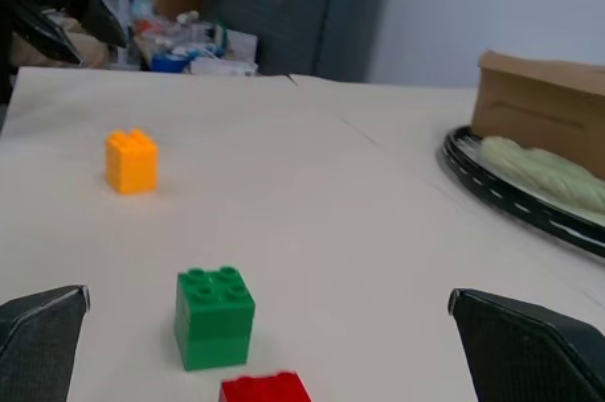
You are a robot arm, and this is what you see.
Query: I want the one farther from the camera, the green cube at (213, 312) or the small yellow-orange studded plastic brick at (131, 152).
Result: small yellow-orange studded plastic brick
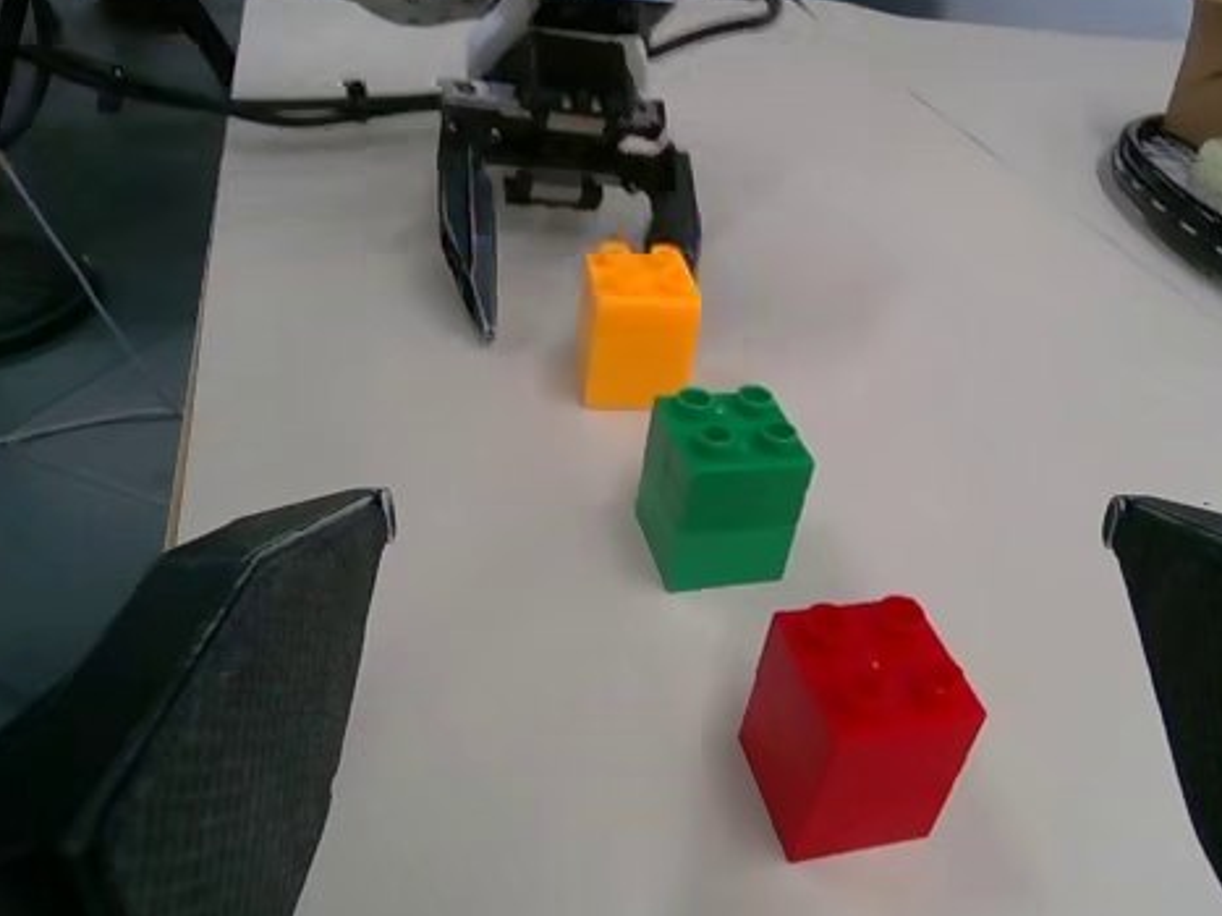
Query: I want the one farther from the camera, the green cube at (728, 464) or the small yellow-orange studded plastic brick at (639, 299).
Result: small yellow-orange studded plastic brick
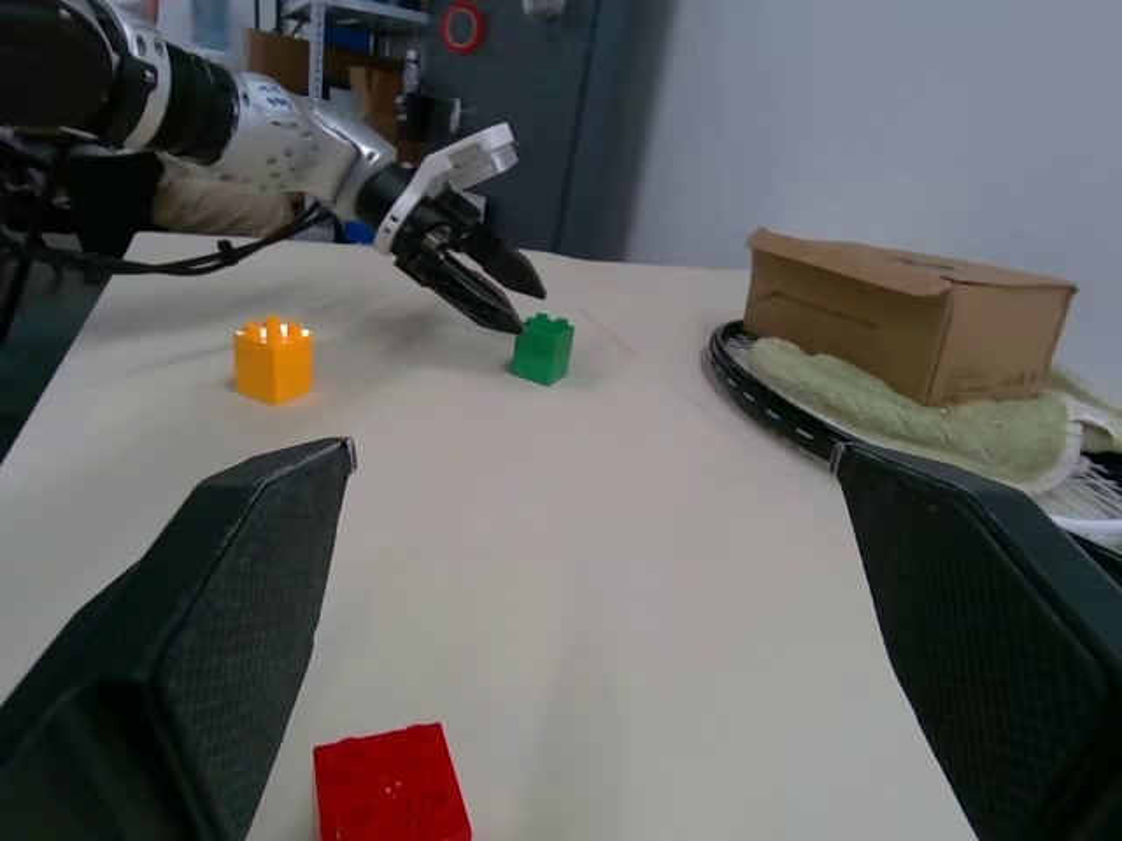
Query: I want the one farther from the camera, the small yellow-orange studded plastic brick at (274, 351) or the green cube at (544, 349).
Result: green cube
